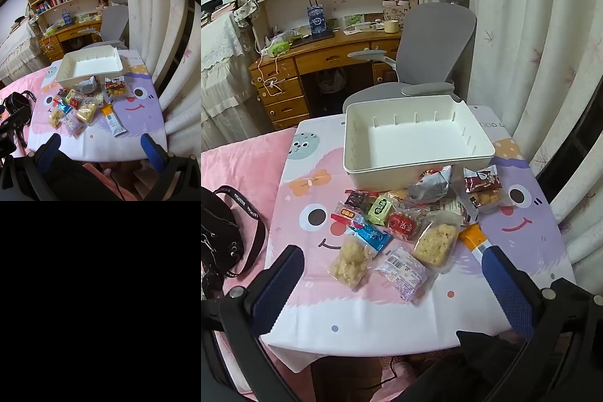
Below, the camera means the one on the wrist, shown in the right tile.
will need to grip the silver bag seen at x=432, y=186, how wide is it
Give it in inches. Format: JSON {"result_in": 3}
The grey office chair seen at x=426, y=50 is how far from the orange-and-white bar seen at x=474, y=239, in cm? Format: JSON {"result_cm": 90}
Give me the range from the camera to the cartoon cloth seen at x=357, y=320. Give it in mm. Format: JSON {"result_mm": 316}
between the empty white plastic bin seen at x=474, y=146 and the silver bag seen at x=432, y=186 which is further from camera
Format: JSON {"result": "empty white plastic bin"}
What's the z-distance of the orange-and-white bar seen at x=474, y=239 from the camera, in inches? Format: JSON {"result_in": 15}
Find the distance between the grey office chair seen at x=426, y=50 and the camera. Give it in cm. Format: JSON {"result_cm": 86}
